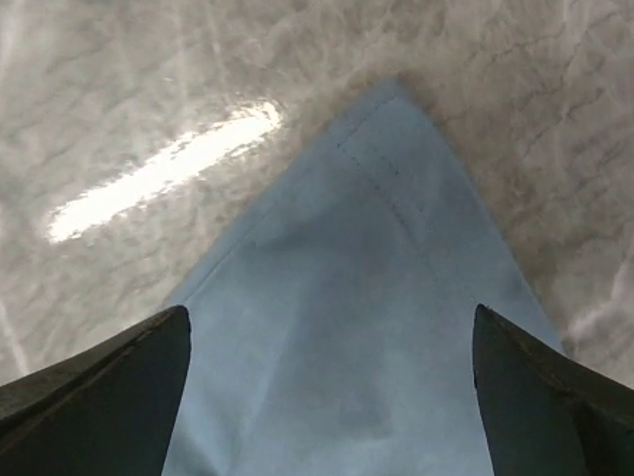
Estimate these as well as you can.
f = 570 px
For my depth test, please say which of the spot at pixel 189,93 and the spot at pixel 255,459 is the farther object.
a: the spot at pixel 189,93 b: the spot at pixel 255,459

b

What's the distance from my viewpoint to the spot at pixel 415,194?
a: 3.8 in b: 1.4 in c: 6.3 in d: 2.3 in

c

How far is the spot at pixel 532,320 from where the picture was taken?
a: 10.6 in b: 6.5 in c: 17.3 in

b

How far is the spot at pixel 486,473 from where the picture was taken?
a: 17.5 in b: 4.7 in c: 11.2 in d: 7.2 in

d

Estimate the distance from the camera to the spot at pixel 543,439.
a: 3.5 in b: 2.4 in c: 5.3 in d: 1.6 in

a

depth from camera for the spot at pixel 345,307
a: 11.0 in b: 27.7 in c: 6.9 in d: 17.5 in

c

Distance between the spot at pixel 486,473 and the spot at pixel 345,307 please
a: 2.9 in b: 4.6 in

a

